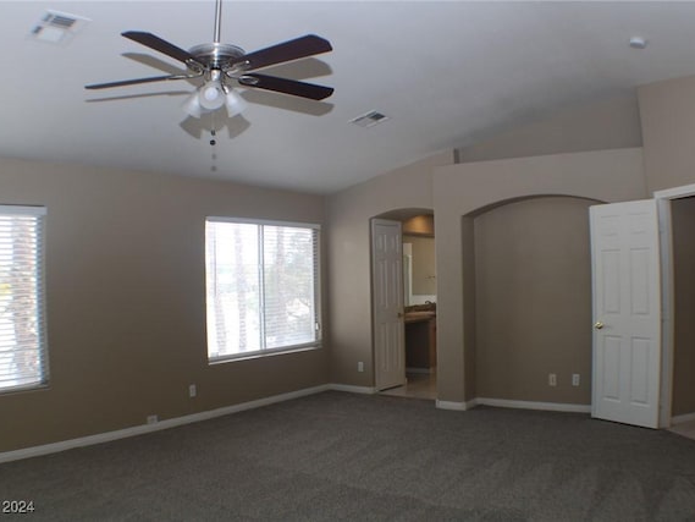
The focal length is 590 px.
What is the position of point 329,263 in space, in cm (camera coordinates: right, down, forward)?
(-24, 3, 780)

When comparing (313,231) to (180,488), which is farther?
(313,231)

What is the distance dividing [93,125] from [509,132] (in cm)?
435

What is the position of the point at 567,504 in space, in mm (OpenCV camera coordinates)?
(1424, 1574, 3781)

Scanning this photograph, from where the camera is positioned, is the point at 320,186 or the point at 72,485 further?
the point at 320,186

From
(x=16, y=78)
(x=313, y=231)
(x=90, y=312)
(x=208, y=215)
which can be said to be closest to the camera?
(x=16, y=78)

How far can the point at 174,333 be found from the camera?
6021mm

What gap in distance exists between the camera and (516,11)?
3.90 meters

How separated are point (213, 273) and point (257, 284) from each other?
24.9 inches

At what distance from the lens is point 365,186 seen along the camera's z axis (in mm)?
7458

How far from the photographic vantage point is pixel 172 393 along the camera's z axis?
5982 millimetres

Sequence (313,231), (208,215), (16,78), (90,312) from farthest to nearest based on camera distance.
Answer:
(313,231), (208,215), (90,312), (16,78)

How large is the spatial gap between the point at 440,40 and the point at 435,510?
10.5ft

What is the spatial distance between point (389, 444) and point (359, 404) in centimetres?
161

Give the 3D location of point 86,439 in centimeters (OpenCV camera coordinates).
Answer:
(-236, 161, 533)

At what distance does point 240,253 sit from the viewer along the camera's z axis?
678cm

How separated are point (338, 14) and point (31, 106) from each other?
7.65ft

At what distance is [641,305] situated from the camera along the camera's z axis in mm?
5442

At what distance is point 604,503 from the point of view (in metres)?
3.78

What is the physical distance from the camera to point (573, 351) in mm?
6264

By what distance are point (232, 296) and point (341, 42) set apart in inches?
139

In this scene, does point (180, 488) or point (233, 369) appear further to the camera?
point (233, 369)

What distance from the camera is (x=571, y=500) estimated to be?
384cm
